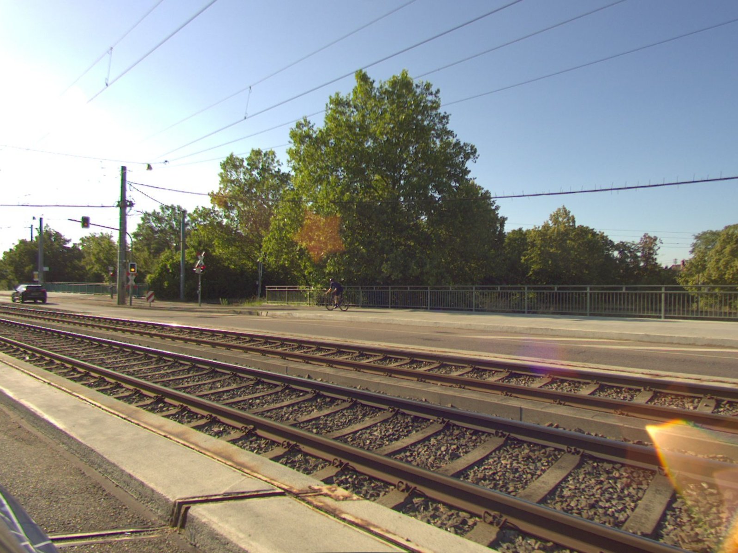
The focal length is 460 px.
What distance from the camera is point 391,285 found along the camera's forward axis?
25387 millimetres

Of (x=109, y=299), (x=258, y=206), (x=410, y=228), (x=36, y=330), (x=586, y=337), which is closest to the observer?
(x=586, y=337)

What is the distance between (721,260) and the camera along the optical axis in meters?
45.9

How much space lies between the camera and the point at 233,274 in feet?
149

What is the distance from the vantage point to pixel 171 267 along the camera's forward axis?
45364mm

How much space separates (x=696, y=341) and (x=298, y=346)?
10.7 metres

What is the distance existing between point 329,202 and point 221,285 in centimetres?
2396

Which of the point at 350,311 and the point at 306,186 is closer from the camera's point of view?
the point at 350,311

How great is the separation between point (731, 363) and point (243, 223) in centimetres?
3916

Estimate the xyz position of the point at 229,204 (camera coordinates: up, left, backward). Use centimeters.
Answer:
(660, 1311, -4328)

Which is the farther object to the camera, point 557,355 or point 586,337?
point 586,337

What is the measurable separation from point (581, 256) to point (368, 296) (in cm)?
2788

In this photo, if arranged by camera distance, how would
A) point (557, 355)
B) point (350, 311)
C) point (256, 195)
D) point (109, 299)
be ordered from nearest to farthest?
point (557, 355) → point (350, 311) → point (256, 195) → point (109, 299)

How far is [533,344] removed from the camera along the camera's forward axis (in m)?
13.3

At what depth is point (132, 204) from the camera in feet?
122

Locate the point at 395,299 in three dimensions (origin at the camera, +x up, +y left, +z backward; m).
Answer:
(-1.46, -1.74, -29.47)

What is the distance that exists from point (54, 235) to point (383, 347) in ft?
286

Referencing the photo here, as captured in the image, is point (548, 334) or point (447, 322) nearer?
point (548, 334)

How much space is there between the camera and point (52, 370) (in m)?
8.68

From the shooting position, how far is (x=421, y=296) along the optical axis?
973 inches

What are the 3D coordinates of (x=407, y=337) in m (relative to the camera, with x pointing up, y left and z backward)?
(-1.99, -1.33, -15.60)

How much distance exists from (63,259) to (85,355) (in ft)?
249

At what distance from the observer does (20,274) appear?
72.8 metres
